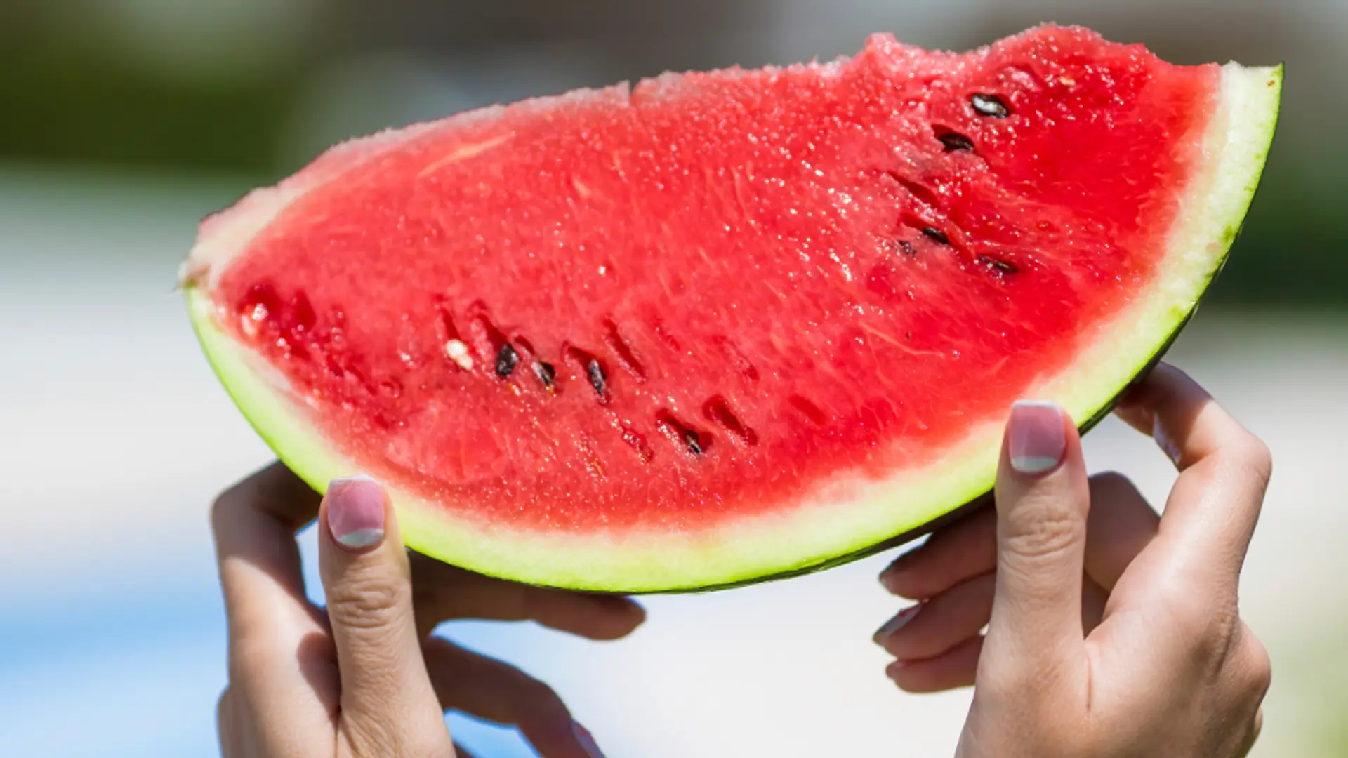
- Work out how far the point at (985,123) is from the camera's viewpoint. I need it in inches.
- 10.3 inches
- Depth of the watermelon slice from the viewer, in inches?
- 10.0 inches
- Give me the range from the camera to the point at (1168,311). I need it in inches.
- 9.1 inches
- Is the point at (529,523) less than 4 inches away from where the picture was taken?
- nope
